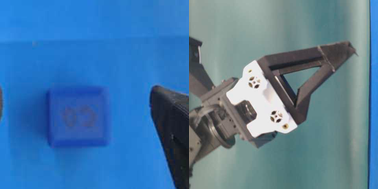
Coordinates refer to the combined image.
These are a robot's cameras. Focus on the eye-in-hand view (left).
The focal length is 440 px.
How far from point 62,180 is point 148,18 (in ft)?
0.448

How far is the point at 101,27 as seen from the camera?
32.7 centimetres

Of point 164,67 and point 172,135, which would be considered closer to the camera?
point 172,135

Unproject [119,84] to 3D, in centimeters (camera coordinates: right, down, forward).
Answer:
(1.8, -0.7, 32.9)

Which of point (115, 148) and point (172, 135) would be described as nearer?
point (172, 135)

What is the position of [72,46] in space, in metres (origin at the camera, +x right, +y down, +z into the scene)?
(-0.016, -0.036, 0.325)

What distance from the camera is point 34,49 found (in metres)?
0.322

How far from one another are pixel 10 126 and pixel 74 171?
57 mm

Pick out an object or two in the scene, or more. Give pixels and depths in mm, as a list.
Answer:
- blue block (78, 115): 281 mm

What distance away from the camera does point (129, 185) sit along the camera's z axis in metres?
0.328

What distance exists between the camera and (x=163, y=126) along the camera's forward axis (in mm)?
153

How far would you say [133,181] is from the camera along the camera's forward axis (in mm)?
329

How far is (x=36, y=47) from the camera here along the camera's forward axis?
323 millimetres

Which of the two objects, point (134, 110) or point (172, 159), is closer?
point (172, 159)

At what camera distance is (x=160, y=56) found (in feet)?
1.090

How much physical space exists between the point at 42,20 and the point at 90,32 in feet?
0.121

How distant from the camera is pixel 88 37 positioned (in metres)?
0.326

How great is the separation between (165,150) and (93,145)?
0.435ft
